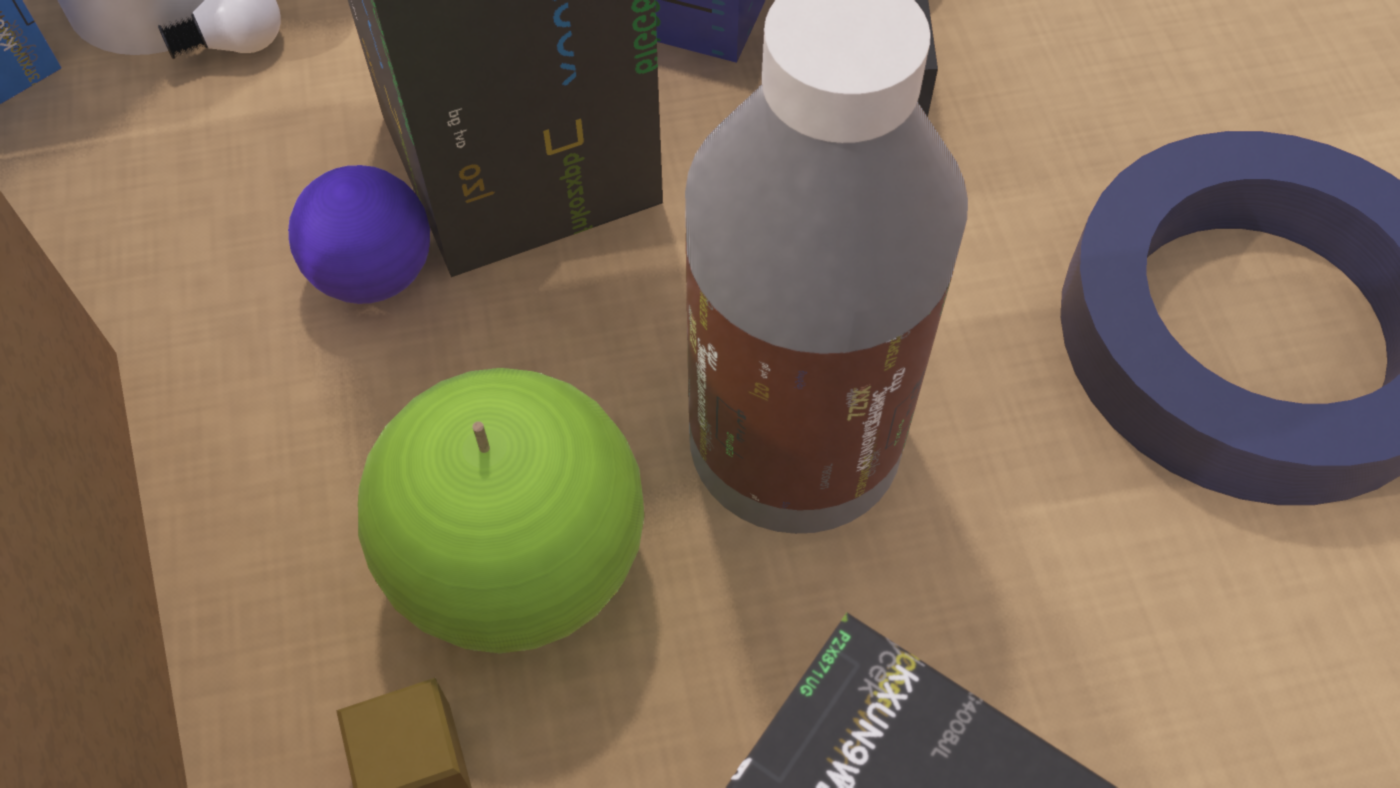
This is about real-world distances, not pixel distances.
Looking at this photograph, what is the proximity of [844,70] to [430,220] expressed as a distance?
0.631 feet

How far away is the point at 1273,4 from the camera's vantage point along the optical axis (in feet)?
1.516

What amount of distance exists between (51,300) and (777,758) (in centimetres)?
25.4

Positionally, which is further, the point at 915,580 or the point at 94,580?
the point at 915,580

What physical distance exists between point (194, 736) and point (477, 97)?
0.580 ft

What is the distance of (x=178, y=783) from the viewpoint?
0.322 meters

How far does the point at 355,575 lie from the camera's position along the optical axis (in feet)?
1.170

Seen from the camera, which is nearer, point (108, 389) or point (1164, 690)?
point (1164, 690)

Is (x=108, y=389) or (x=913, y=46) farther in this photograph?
(x=108, y=389)

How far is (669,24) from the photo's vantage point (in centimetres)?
44.3

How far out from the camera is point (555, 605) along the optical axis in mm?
307

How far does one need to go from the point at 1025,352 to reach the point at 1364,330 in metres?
0.101

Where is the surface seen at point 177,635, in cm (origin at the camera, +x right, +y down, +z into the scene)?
(-13.6, 6.3, 34.8)

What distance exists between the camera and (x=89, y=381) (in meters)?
0.353

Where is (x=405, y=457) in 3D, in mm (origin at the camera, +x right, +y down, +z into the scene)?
(-67, 15, 306)

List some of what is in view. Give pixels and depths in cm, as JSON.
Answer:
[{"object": "bottle", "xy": [818, 266], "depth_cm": 26.4}, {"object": "ball", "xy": [359, 234], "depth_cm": 36.9}]

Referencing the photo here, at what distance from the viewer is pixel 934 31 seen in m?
0.456

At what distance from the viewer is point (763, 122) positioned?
0.849 feet
